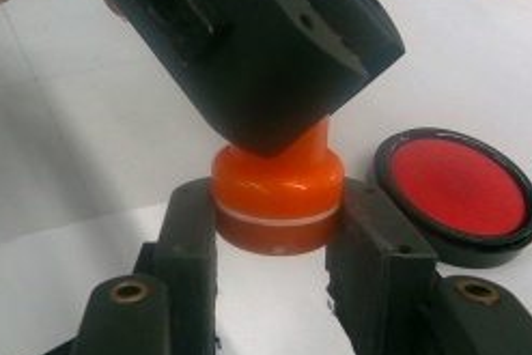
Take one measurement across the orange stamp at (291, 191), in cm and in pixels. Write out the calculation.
Real size: about 2.2 cm
Opposite edges: (216, 212), (343, 178)
Apparent size = sqrt((343 - 216)^2 + (212 - 178)^2) = 131 px
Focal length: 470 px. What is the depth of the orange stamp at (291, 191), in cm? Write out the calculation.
Distance from the camera = focal length * real size / apparent size = 470 * 2.2 / 131 = 7.9 cm
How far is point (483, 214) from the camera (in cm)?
18.1
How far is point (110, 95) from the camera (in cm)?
22.4
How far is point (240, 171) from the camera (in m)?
0.075
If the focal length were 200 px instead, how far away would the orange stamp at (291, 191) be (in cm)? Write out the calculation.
Distance from the camera = focal length * real size / apparent size = 200 * 2.2 / 131 = 3.4 cm
